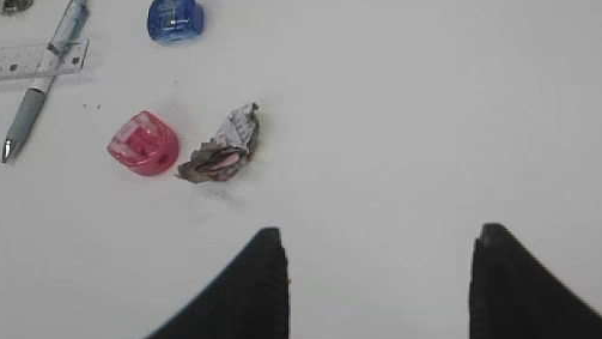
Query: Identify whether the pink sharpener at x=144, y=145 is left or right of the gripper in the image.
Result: left
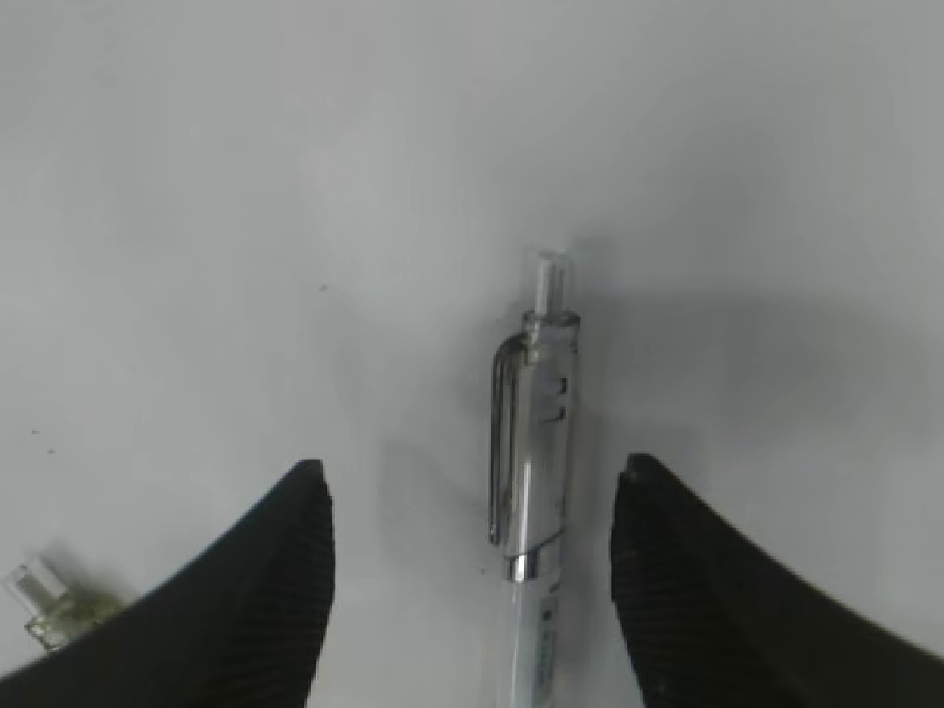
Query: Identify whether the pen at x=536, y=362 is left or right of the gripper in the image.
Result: right
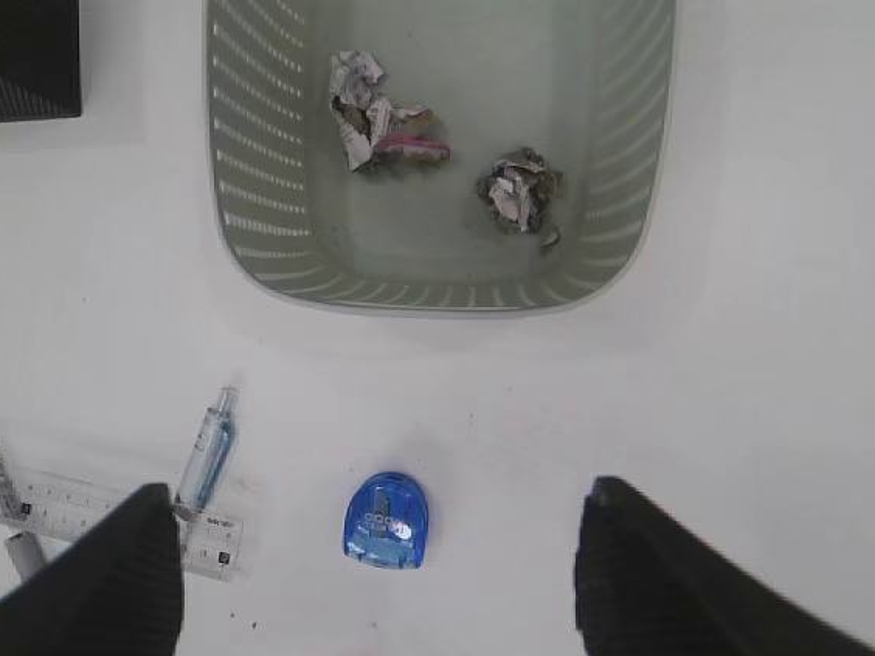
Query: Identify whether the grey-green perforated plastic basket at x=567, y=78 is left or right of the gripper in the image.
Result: right
